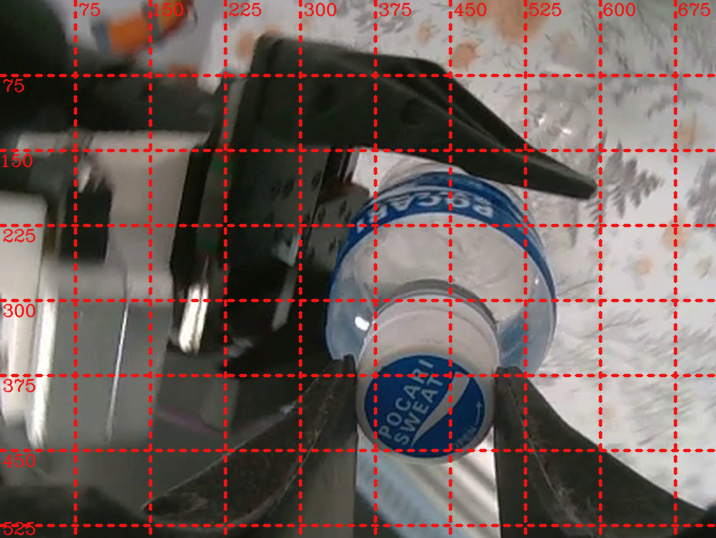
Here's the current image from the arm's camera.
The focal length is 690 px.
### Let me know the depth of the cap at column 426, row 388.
123 millimetres

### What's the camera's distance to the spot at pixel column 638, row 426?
403 millimetres

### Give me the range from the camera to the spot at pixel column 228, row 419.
204 millimetres

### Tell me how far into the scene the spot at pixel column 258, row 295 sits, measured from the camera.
230 millimetres

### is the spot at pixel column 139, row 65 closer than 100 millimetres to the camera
no

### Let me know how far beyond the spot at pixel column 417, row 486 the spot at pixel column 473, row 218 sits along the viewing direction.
78 millimetres

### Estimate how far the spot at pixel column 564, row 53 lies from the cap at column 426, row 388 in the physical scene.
387 millimetres

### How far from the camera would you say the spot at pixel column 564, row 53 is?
449 millimetres

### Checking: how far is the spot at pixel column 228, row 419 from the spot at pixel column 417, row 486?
118 millimetres

